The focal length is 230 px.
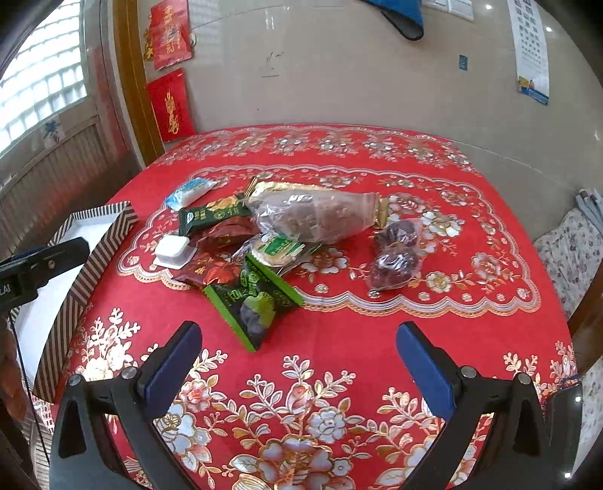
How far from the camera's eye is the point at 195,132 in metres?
0.650

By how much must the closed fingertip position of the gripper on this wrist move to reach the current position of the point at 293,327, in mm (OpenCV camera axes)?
(-6, 24, 57)

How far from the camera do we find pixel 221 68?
19.53 inches

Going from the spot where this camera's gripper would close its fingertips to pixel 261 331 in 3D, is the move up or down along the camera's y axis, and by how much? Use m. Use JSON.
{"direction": "down", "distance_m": 0.021}

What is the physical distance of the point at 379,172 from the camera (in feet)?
1.190

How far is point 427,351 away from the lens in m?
0.078

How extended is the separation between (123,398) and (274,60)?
0.723 metres

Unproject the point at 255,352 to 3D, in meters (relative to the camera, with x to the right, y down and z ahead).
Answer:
(-0.034, 0.078, 0.172)

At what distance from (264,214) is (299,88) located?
520mm

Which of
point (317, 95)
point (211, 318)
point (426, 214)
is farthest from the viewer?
point (317, 95)

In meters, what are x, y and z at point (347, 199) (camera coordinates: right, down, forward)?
(0.041, -0.046, 0.188)

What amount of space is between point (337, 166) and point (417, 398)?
0.361 metres

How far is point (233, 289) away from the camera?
0.171 metres

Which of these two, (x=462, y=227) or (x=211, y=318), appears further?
(x=462, y=227)

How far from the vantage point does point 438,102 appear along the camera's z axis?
18.42 inches

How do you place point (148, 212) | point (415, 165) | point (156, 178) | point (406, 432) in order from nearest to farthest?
point (406, 432) → point (148, 212) → point (415, 165) → point (156, 178)

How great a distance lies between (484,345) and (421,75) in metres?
0.660

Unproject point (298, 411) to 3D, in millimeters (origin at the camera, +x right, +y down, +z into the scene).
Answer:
(0, 111, 138)

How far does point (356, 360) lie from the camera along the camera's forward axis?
163 mm

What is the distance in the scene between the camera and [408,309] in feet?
0.618

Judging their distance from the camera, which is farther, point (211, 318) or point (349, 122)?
point (349, 122)

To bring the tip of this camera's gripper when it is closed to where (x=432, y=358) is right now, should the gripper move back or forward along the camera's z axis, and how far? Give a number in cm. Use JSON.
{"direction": "back", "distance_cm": 5.6}

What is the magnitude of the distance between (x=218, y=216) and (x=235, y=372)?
0.585 ft

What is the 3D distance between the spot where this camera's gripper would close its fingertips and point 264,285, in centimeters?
5.6

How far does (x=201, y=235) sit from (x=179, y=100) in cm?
63.3

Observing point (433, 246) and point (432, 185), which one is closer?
point (433, 246)

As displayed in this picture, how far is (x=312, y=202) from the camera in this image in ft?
0.662
